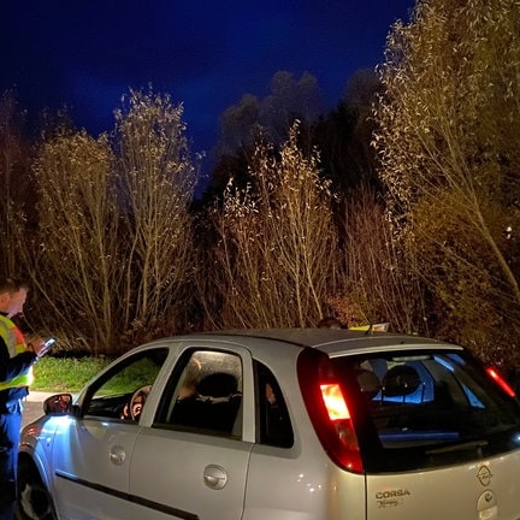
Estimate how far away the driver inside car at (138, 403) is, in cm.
474.6
